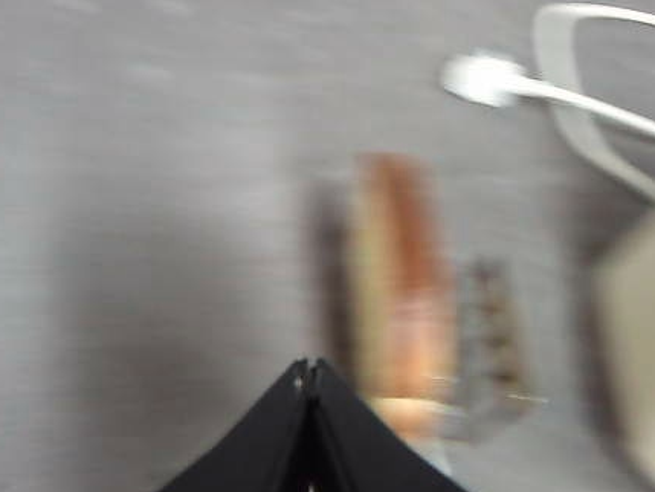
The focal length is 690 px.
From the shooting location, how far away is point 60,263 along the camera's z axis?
14.41 inches

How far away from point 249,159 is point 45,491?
0.726 feet

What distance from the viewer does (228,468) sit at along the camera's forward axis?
89mm

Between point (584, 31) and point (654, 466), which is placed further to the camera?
point (584, 31)

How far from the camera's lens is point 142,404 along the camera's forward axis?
333mm

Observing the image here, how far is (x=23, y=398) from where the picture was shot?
32.2cm

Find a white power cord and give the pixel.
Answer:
(634, 104)

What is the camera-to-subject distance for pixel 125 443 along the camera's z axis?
12.62 inches

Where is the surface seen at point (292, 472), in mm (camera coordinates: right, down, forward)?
(-5, 33, 100)

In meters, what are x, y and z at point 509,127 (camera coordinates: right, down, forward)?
(0.130, -0.085, 0.500)

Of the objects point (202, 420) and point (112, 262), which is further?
point (112, 262)

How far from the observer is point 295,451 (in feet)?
0.334

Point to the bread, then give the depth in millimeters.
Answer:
(397,278), 243 millimeters

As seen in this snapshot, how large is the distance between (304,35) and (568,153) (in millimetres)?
209

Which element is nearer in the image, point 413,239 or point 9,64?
point 413,239

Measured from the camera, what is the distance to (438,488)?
84 mm

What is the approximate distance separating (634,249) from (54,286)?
0.312 meters

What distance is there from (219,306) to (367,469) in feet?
0.949

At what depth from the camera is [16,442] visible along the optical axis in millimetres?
311
